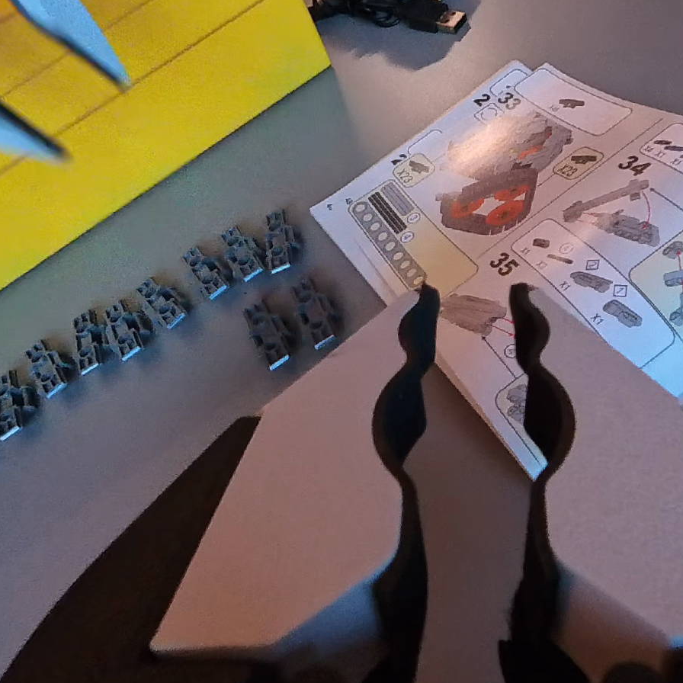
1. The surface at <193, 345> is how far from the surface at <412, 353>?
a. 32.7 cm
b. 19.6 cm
b
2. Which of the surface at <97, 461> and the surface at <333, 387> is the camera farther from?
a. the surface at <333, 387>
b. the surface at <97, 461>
b
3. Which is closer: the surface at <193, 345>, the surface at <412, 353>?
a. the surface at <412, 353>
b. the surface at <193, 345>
a
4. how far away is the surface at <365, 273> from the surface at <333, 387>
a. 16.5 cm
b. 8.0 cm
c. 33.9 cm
a
